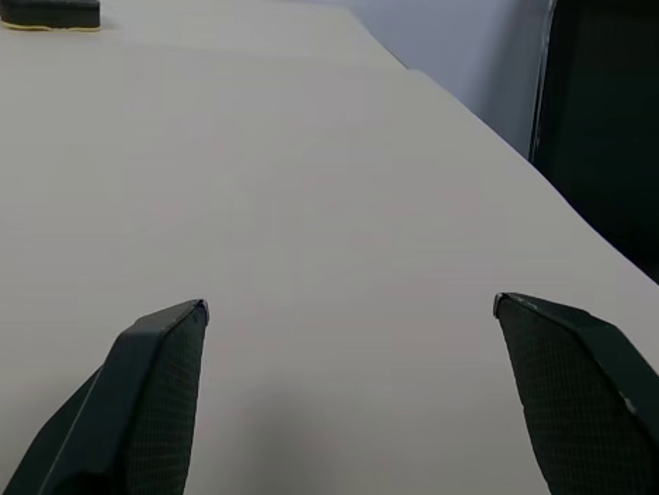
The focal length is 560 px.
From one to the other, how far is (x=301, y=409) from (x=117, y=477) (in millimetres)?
82

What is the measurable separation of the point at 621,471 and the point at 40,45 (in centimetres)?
42.7

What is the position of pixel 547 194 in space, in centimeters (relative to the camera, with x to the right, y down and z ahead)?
(12.1, -2.9, 31.7)

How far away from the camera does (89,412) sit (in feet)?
0.21

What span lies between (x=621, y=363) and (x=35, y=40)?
0.43m

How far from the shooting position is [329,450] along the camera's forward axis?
0.427 ft

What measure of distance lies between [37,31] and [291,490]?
417mm

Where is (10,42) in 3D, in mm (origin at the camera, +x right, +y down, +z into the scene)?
(-221, -142, 374)

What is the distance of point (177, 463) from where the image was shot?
0.08 metres

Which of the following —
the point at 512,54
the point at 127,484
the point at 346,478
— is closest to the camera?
the point at 127,484

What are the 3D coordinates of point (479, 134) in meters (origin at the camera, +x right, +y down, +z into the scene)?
(0.101, -0.076, 0.385)

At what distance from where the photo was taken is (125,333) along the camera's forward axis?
77mm

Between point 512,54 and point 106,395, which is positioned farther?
point 512,54

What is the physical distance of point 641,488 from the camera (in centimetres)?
6.4

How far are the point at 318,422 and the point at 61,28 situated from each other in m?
0.41

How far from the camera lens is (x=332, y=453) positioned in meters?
0.13

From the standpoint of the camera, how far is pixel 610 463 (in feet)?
0.23

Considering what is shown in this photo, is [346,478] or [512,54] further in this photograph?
[512,54]

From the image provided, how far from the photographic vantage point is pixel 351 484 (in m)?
0.12

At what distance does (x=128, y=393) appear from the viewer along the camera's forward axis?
66 mm

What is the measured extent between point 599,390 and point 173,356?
5.7 centimetres

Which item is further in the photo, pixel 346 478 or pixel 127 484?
pixel 346 478

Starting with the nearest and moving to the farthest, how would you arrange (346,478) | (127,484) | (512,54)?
(127,484) → (346,478) → (512,54)
